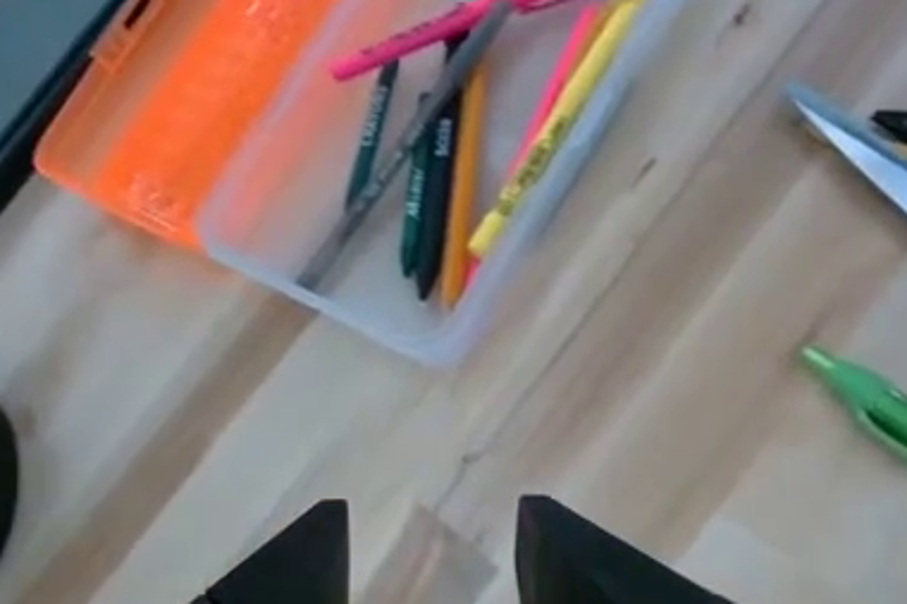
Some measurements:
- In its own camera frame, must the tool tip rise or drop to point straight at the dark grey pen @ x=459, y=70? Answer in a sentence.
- Head up to aim at the dark grey pen @ x=459, y=70.
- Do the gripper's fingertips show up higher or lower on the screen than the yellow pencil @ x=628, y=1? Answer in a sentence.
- In the picture, the gripper's fingertips appear lower than the yellow pencil @ x=628, y=1.
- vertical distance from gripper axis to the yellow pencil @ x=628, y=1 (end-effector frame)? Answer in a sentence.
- Moving 10cm up aligns it.
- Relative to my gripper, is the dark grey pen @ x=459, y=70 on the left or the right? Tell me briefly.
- Right.
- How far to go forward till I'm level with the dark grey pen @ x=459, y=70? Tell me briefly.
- Close to 25cm.
